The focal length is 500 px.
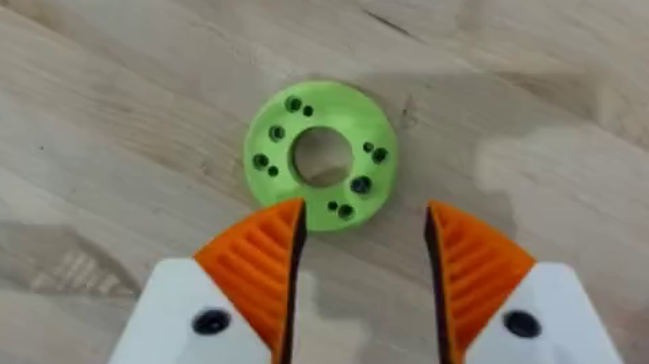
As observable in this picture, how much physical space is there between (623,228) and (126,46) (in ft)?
1.06

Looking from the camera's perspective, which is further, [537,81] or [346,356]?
[346,356]

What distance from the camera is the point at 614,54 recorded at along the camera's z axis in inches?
11.30

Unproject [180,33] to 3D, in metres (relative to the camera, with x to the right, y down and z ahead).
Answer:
(-0.085, -0.089, 0.299)

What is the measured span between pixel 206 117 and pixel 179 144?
0.078 feet

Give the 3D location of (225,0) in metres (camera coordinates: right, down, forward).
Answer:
(-0.058, -0.107, 0.296)

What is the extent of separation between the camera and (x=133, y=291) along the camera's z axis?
32.4cm

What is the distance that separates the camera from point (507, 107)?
0.29 meters

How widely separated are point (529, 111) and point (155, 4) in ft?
0.76

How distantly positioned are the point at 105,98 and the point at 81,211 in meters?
0.07

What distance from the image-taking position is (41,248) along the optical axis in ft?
1.06

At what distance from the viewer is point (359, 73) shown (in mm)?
297

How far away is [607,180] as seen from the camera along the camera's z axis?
29.7cm

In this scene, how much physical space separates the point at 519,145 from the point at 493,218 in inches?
1.88

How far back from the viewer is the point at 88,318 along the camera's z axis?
0.33 metres

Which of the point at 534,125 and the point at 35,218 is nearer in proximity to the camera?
the point at 534,125

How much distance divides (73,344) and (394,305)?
210 millimetres

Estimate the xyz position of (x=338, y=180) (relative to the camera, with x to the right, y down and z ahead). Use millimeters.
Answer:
(9, -1, 305)

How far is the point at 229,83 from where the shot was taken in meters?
0.30

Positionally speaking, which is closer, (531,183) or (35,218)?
(531,183)

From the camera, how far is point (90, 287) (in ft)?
1.06
